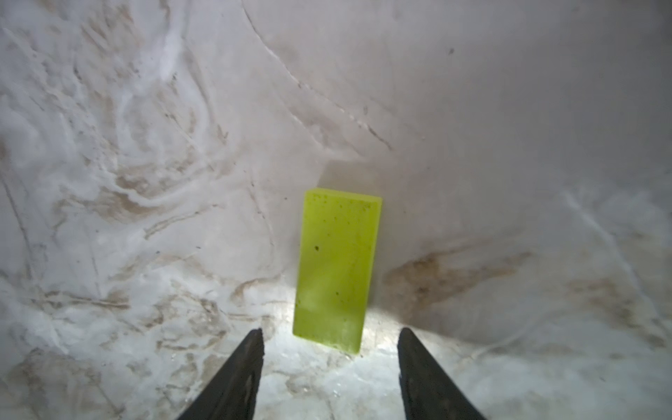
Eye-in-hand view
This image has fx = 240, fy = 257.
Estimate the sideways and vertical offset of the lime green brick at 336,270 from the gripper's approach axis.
0.1 inches to the right, 1.1 inches up
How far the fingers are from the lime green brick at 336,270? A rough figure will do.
1 inch
